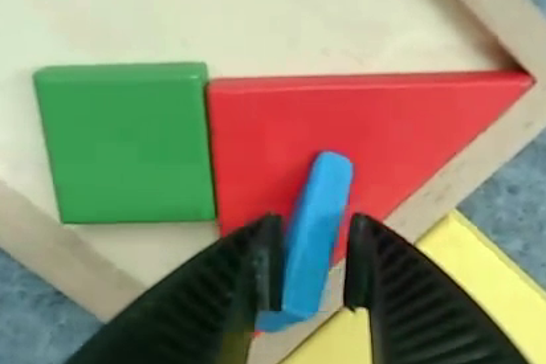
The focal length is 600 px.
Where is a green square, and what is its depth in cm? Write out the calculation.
Pixel: (123, 126)
Endpoints: (47, 146), (207, 141)
Span in pixels = sqrt((207 - 47)**2 + (146 - 141)**2) = 160 px
True span ~ 3.4 cm
Depth = focal length * true span / span in pixels = 600 * 3.4 / 160 = 12.8 cm
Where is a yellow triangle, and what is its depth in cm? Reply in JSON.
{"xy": [331, 362], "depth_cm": 14.7}
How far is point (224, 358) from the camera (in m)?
0.089
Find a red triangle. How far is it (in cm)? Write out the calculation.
Pixel: (400, 126)
Endpoints: (213, 157), (473, 138)
Span in pixels = sqrt((473 - 213)**2 + (157 - 138)**2) = 261 px
True span ~ 5.6 cm
Depth = focal length * true span / span in pixels = 600 * 5.6 / 261 = 12.9 cm
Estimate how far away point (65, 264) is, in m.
0.142
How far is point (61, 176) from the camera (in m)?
0.130
